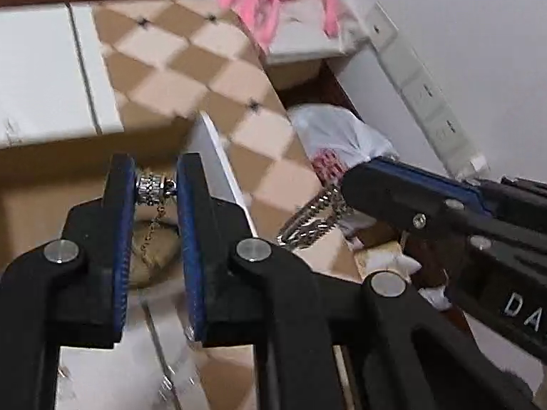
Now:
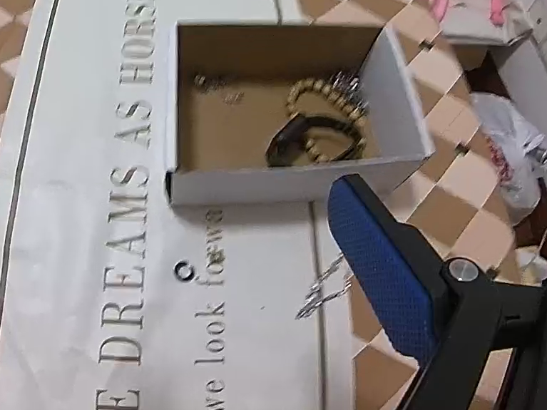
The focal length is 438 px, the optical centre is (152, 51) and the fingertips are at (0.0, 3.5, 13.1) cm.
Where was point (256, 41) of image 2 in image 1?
[59, 149]
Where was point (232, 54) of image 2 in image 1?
[37, 162]
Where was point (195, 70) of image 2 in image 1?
[1, 179]
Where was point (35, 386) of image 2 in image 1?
out of view
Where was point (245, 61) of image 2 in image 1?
[52, 165]
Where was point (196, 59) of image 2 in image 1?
out of view
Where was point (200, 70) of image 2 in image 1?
[6, 180]
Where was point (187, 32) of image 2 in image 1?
out of view
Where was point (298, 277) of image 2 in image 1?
[147, 375]
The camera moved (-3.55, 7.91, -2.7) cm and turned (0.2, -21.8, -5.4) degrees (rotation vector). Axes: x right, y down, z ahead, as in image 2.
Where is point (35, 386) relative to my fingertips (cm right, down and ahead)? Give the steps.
In image 1: out of view, so can't triangulate
Depth ≈ 22.0 cm
Right of the camera ≈ -7.8 cm
Down from the camera ≈ 22.2 cm
From the fingertips = (right, down, depth) − fingertips = (-7.8, 22.2, 22.0) − (0.0, 3.5, 13.1) = (-7.8, 18.7, 8.9) cm
Between the fingers? no
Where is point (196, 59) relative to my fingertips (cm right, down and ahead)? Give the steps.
In image 1: out of view, so can't triangulate
Depth ≈ 35.5 cm
Right of the camera = (x − centre x) × depth ÷ focal length = (196 − 152) × 35.5 ÷ 438 = 3.6 cm
Down from the camera = (y − centre y) × depth ÷ focal length = (59 − 51) × 35.5 ÷ 438 = 0.6 cm
From the fingertips = (right, down, depth) − fingertips = (3.6, 0.6, 35.5) − (0.0, 3.5, 13.1) = (3.6, -2.9, 22.4) cm
Between the fingers? no
